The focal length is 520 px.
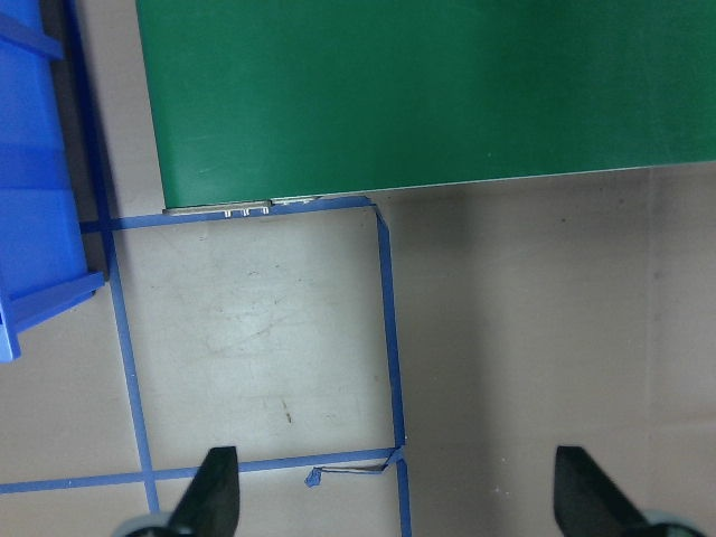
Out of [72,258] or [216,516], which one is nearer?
[216,516]

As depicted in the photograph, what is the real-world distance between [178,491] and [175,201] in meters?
0.29

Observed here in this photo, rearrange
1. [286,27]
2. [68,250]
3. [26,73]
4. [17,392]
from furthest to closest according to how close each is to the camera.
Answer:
[17,392], [68,250], [26,73], [286,27]

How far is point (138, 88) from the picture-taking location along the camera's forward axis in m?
0.43

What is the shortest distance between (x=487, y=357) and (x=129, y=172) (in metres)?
0.36

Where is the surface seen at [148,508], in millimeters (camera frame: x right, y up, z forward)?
(-203, -227, 495)

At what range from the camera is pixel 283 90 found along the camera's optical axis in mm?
366

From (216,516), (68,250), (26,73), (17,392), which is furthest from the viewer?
(17,392)

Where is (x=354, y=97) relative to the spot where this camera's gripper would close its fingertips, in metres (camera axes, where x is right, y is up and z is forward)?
(-0.017, 0.180, 0.208)

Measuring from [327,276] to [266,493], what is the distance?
21.9 cm

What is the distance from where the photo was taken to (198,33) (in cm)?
35.8

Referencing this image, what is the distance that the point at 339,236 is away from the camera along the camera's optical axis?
0.46 metres

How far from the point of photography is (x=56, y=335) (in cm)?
46.3

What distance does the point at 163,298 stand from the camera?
0.46 meters

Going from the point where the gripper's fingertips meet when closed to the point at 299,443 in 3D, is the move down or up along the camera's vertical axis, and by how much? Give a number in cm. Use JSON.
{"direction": "down", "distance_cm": 10.5}

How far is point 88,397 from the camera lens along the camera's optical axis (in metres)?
0.47

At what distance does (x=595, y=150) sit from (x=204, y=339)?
0.36 m

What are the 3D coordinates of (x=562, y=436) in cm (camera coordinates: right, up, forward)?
(19.2, -15.9, 49.5)

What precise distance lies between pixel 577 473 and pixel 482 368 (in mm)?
359

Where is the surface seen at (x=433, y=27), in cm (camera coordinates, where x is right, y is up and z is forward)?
(5.1, 17.0, 36.2)

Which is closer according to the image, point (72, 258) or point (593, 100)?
point (593, 100)

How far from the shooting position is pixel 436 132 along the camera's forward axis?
0.37 meters

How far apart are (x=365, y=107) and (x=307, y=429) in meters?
0.29

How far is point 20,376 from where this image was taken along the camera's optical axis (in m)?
0.47

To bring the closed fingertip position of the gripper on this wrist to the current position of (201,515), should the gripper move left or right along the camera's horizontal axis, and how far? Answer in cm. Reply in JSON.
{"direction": "left", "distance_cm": 4.7}

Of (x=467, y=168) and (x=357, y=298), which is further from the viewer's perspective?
(x=357, y=298)

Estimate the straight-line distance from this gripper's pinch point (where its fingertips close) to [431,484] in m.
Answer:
0.38
